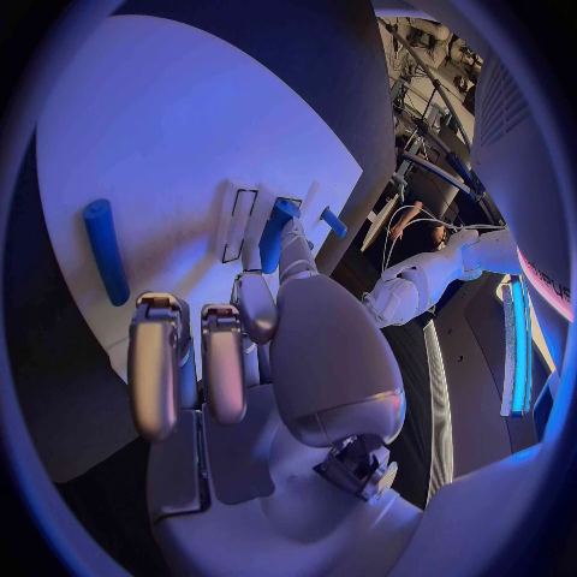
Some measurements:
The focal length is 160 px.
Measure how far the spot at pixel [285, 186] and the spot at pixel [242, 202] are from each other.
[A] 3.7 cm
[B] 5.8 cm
B
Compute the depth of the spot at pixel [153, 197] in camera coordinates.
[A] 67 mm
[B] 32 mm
A
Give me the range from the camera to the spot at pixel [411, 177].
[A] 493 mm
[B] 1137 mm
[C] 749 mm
B
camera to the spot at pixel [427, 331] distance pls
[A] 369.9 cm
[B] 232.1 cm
B
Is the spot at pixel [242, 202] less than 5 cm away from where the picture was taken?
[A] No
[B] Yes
A
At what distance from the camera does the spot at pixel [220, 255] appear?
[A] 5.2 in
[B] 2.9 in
A
